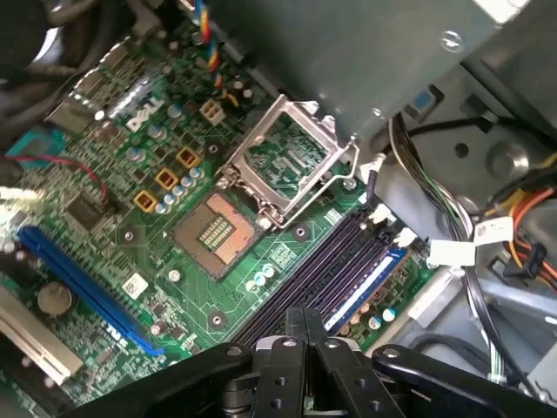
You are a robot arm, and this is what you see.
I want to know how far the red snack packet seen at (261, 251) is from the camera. I don't see any red snack packet in this image.
Where in the image can you see the square metal processor socket? (213, 231)
Not the pixel distance, the real one: how far is the spot at pixel (311, 84) from the green motherboard seen at (112, 201)? 0.135 m.
Quick sanity check: the spot at pixel (266, 59) more than 0.093 m out from the camera? Yes.
How far does the spot at pixel (76, 266) lie from the point of view of this shot? 0.206 m.
